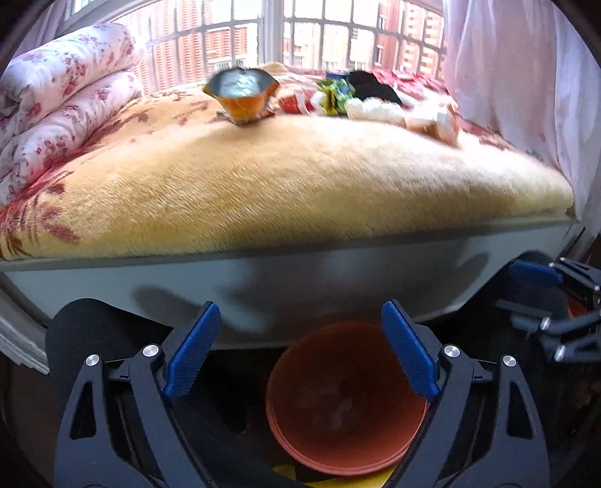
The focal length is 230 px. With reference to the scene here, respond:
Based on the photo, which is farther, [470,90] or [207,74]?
[207,74]

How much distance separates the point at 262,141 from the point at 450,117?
0.716ft

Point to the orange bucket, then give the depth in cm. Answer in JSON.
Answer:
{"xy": [348, 404], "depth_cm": 40.6}

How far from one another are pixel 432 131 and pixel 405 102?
10.68 inches

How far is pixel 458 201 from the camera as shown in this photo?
0.18 metres

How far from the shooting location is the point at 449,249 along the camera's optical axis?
0.844 feet

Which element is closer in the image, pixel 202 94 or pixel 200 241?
pixel 200 241

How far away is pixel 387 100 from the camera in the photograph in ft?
1.16

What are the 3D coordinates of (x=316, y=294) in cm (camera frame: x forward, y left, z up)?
(30.2, -1.9, -6.7)

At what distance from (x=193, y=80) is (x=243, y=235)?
887 millimetres

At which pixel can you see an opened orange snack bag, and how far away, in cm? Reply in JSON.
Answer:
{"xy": [242, 96], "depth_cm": 16.7}

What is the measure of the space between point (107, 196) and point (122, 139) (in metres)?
0.22

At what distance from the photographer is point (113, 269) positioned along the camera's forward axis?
0.710 ft

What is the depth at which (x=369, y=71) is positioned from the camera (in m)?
0.63

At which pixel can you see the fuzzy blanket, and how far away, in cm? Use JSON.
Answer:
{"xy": [282, 180], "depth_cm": 15.7}

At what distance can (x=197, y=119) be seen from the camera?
0.29 metres

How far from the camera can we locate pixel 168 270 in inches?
9.09

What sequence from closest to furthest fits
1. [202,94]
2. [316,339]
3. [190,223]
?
[190,223]
[316,339]
[202,94]

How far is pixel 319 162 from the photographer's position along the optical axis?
16.4 centimetres

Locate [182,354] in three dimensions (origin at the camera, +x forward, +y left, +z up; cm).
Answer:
(7.0, 4.4, -4.0)
